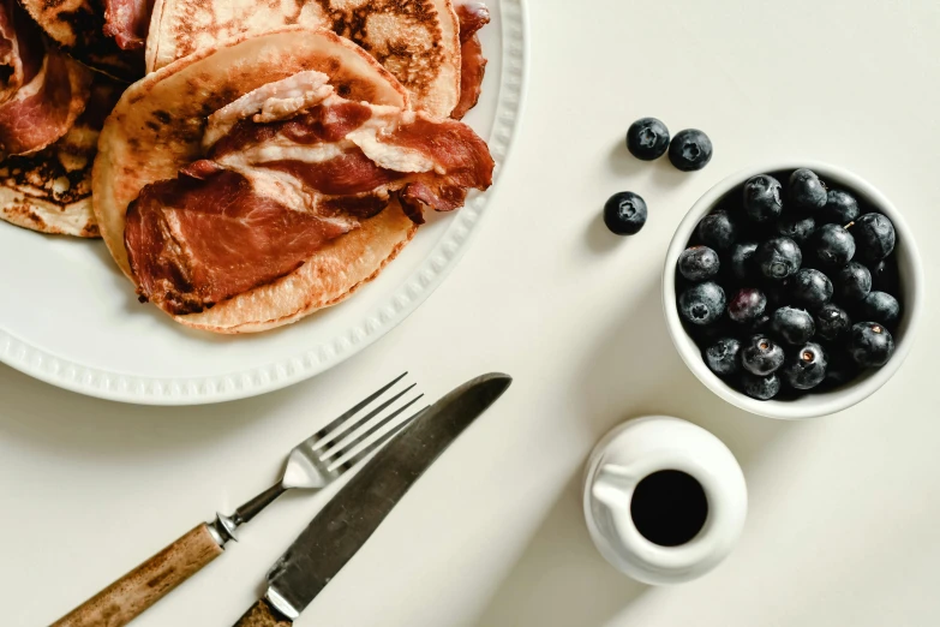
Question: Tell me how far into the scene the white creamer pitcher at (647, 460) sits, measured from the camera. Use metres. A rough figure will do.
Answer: 0.33 metres from the camera.

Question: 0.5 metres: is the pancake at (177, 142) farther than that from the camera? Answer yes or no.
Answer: no

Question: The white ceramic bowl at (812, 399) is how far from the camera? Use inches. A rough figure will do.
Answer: Its depth is about 13 inches.

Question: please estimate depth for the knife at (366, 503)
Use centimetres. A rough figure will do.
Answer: Approximately 36 centimetres.

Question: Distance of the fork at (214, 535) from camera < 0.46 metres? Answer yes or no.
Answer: yes

